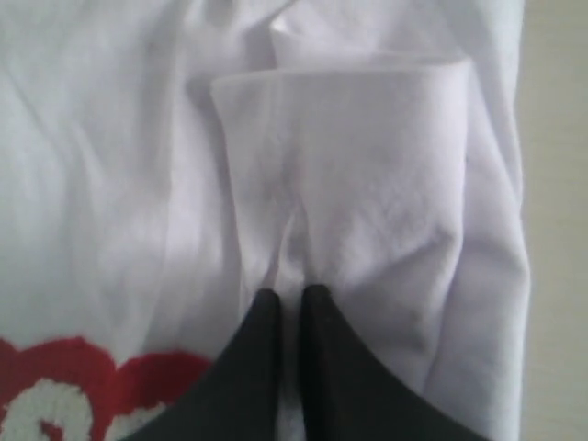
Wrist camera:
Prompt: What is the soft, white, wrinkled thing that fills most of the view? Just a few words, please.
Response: A folded white cloth

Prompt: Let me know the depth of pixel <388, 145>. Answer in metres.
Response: 0.123 m.

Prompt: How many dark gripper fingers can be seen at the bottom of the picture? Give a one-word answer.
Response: Two

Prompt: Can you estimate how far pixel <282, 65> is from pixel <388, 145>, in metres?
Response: 0.038 m.

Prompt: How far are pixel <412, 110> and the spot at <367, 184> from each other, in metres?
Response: 0.023 m.

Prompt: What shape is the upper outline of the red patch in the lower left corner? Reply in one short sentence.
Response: It has a wavy outline with rounded bumps.

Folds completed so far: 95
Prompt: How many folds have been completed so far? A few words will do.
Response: 95 folds

